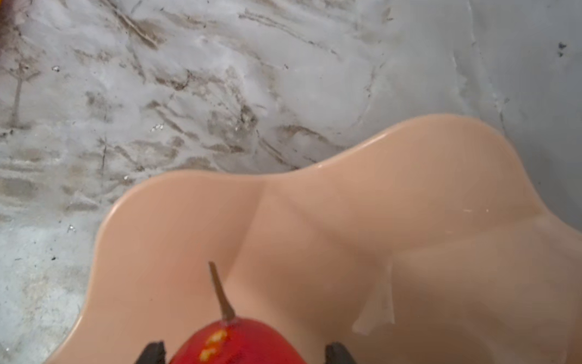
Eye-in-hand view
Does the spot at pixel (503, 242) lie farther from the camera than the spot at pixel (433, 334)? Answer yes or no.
No.
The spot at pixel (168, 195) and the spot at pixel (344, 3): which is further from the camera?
Of the spot at pixel (168, 195) and the spot at pixel (344, 3), the one sitting further away is the spot at pixel (344, 3).
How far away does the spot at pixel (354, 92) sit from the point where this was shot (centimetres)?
The z-distance from the camera to the spot at pixel (354, 92) is 18.3 cm.
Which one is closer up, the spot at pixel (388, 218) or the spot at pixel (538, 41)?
Of the two, the spot at pixel (388, 218) and the spot at pixel (538, 41), the one nearest the camera is the spot at pixel (388, 218).
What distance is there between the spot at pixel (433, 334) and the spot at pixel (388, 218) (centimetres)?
The vector from the spot at pixel (433, 334) to the spot at pixel (388, 218) has a length of 5.4 cm.
